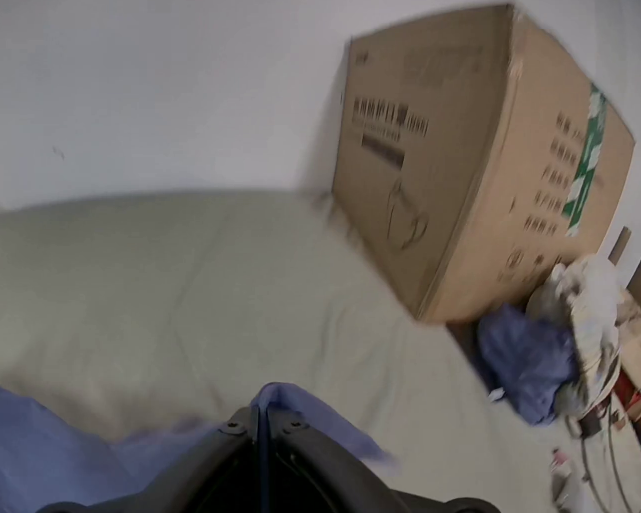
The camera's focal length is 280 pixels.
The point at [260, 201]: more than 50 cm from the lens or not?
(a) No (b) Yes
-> b
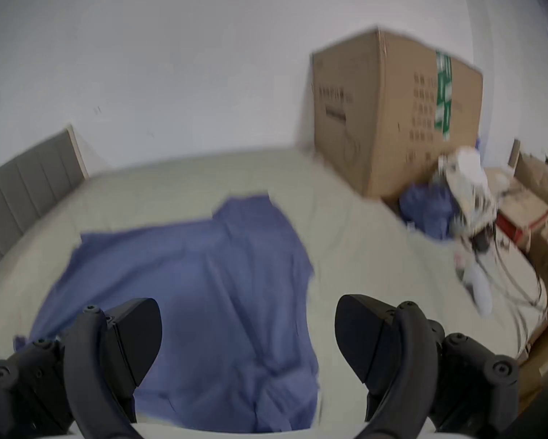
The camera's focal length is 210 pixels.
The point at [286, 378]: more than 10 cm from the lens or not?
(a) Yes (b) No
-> a
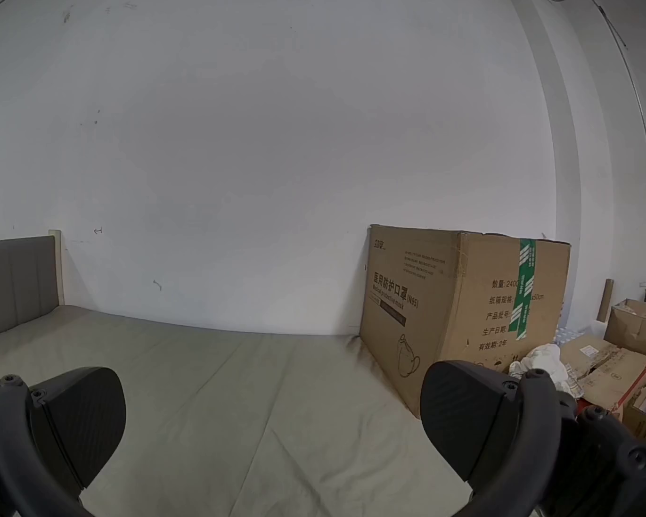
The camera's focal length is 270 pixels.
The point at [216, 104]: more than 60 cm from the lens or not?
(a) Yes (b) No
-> a
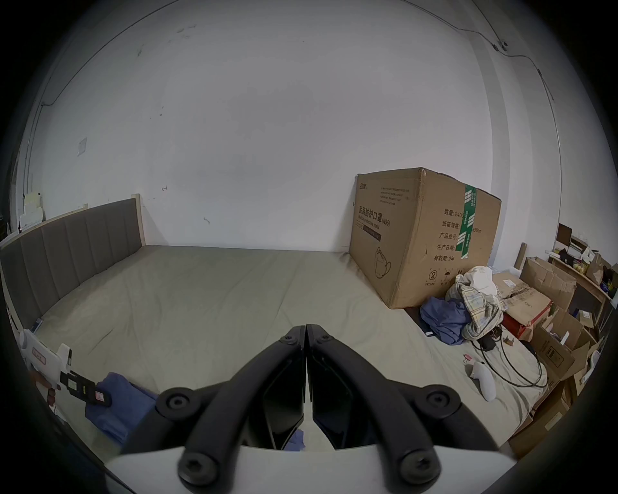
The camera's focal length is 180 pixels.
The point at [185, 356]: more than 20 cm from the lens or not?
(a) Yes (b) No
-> a
